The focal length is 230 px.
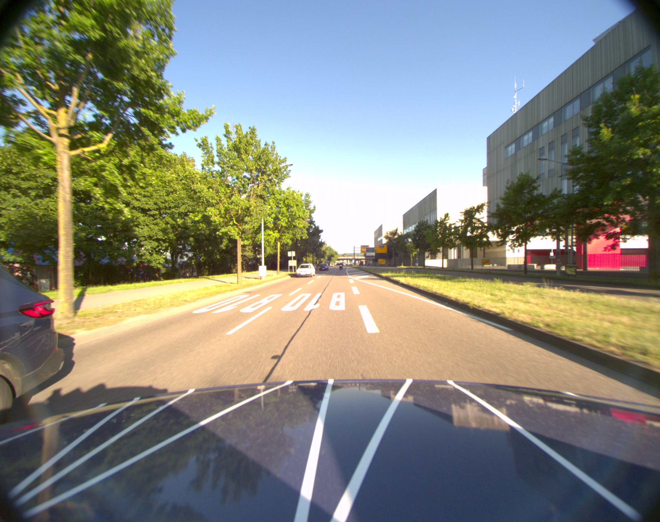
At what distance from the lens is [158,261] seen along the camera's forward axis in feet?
63.9

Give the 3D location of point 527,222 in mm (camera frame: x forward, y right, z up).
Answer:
(23050, 19479, 4031)

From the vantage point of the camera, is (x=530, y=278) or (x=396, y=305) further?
(x=530, y=278)

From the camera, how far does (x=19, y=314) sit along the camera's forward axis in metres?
2.41

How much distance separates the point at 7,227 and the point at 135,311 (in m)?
12.4

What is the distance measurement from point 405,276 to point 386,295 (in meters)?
8.32

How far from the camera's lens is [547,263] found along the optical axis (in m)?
29.2

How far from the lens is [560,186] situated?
27482 mm

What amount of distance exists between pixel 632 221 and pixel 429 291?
1628 cm

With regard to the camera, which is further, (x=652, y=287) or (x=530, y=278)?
(x=530, y=278)

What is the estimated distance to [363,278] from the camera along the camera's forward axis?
21938mm

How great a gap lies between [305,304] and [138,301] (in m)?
7.10

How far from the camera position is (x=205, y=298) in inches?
412

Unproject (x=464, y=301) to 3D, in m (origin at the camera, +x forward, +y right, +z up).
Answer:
(7.74, 4.46, -1.27)

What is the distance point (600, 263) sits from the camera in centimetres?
3616

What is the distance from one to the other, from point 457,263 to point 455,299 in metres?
50.2

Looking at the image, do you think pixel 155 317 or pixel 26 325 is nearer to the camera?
pixel 26 325

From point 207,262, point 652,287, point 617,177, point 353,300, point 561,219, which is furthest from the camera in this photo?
point 207,262

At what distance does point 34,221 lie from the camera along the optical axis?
1313 cm

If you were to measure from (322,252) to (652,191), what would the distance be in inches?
2661

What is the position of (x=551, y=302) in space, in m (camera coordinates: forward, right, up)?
(7.48, 7.11, -1.26)

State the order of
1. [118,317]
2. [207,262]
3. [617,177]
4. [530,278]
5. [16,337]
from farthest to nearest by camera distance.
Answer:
[207,262] > [530,278] > [617,177] > [118,317] > [16,337]

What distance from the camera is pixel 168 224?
20.8m
